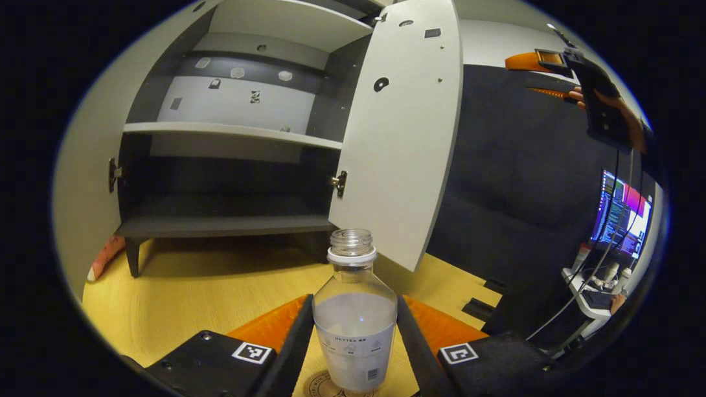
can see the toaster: no
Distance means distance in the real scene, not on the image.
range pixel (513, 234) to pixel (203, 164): 150.8 centimetres
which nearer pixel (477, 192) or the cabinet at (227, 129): the cabinet at (227, 129)
